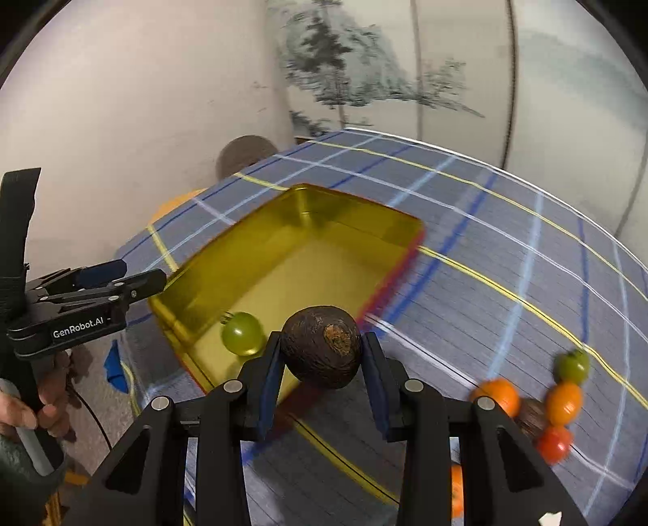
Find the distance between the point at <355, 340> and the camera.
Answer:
0.108 m.
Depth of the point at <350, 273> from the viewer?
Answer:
0.256 m.
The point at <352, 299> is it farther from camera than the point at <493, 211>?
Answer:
No.
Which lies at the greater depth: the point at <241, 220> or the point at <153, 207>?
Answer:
The point at <153, 207>.
